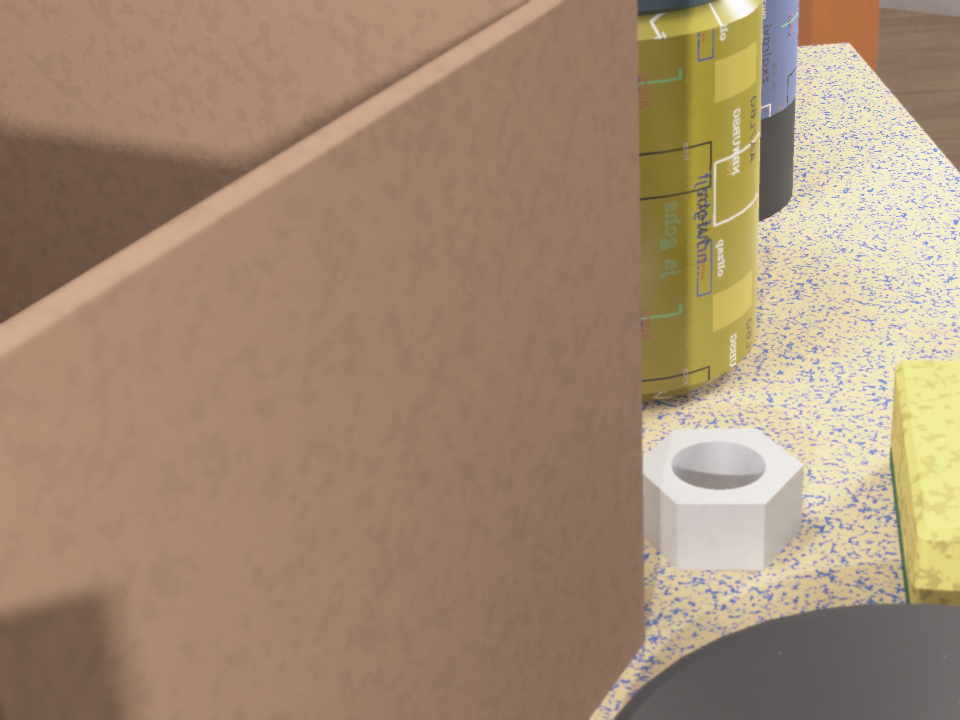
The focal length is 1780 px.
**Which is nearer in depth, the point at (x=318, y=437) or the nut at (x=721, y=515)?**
Should be the point at (x=318, y=437).

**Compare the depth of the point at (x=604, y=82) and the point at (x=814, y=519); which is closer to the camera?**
It's the point at (x=604, y=82).

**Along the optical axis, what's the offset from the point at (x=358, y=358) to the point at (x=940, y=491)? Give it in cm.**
Roughly 14.2 cm.

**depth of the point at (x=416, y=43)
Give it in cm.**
Approximately 38.5 cm.

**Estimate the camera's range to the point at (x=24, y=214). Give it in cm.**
46.6 cm or so.

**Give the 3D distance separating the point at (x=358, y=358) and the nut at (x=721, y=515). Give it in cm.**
18.9 cm

